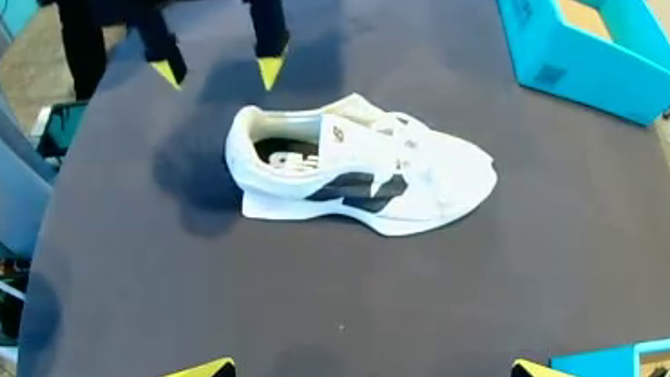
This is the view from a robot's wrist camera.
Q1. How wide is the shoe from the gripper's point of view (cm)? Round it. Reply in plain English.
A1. The shoe: about 12cm.

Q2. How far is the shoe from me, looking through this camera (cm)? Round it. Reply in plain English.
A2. About 34cm.

